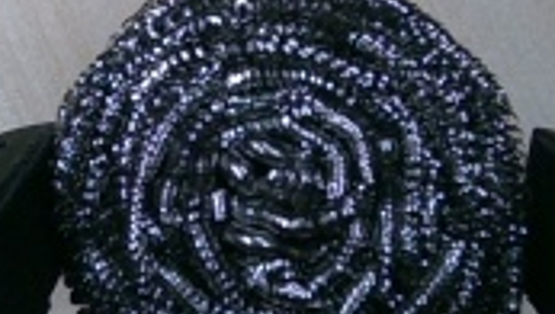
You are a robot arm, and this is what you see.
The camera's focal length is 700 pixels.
What's the camera's distance to pixel (85, 177)?

7.8 centimeters

Which one's further back, pixel (332, 225) or pixel (492, 43)?

pixel (492, 43)

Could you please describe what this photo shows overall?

A coiled, shiny metal scourer fills most of the view, resting in front of a plain, pale surface. Dark shapes, probably the gripper's fingers, sit at the left and right edges.

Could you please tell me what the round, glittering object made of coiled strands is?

It appears to be a metal scouring pad.

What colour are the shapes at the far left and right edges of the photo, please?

Black.

distance from pixel (492, 43) to pixel (421, 293)?

5.5 centimeters

Taking depth into account, what's the distance between the round steel wool scourer located at (287, 213) and pixel (396, 107)?

1.7 centimeters

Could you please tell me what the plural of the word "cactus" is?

The plural of "cactus" is "cacti", though "cactuses" is also accepted.

